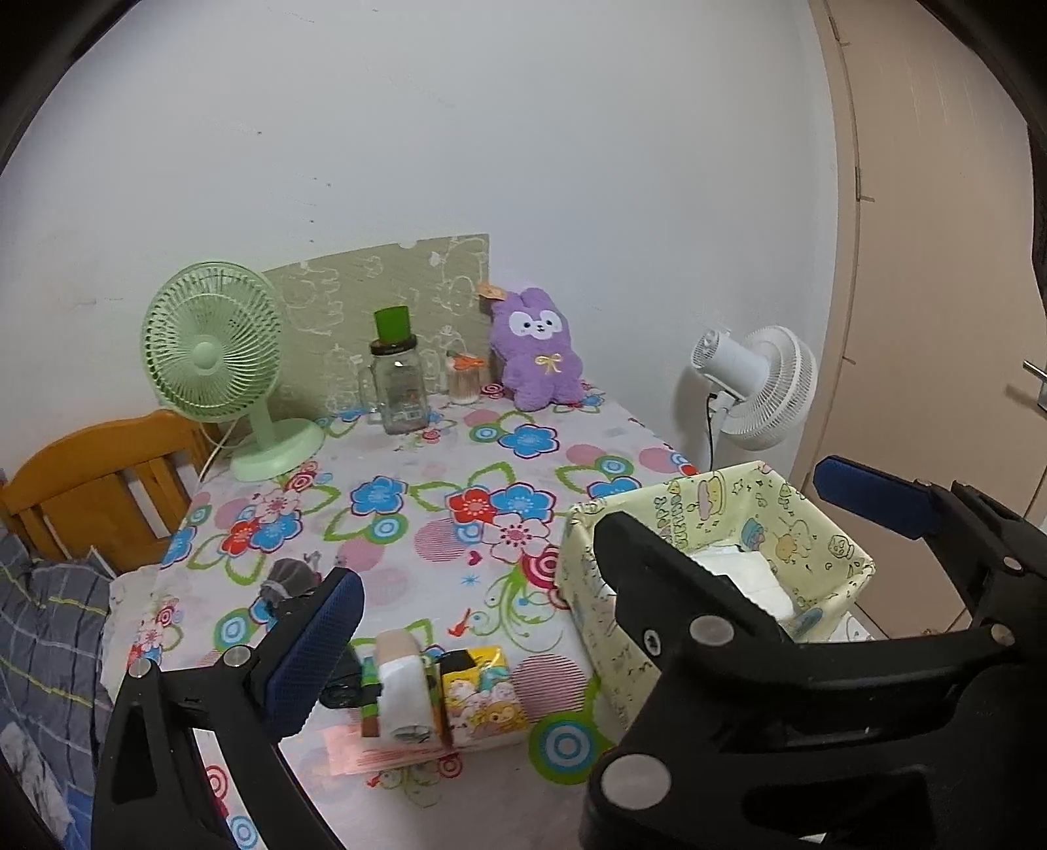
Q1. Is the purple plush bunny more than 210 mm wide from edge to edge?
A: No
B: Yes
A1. A

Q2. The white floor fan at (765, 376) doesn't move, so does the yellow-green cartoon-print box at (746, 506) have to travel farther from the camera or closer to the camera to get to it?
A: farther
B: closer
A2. A

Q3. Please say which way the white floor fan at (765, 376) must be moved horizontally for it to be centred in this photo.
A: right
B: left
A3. B

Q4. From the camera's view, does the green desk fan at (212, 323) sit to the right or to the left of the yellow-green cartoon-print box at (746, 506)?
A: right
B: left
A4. B

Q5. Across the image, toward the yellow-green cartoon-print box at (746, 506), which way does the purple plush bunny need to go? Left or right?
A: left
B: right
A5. B

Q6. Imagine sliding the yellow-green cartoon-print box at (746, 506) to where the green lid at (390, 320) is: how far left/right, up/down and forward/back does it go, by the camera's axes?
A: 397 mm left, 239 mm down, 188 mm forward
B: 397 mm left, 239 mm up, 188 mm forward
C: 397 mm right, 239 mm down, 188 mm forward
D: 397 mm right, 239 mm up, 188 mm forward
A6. B

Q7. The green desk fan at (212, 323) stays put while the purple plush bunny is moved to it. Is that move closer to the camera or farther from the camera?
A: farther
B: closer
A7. B

